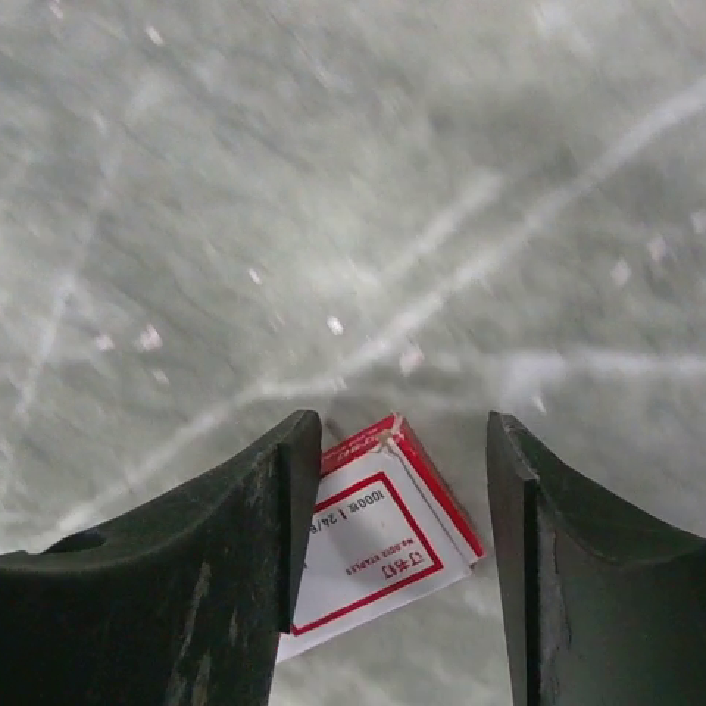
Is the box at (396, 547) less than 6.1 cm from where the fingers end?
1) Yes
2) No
1)
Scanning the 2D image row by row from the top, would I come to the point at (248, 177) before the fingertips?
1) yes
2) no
1)
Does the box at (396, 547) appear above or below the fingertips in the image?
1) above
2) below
2)
